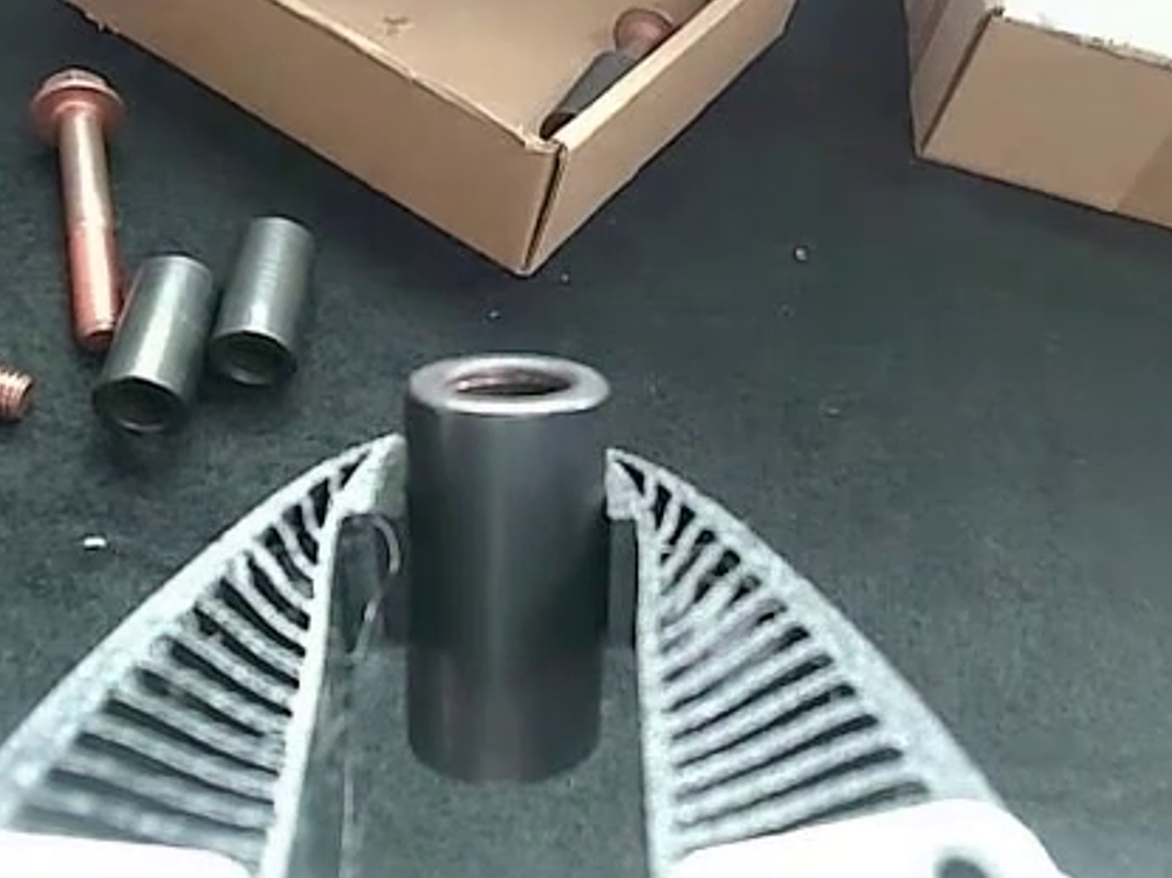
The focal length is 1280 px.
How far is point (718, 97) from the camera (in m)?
0.376
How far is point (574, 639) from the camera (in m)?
0.120
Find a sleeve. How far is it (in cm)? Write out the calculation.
Position in the image: (506, 580)
Opposite edges: (505, 354), (505, 783)
Apparent size = 783 - 354 = 429 px
Real size ≈ 4.0 cm
Depth = focal length · real size / apparent size = 1280 · 4.0 / 429 = 11.9 cm
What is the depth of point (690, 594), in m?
0.108
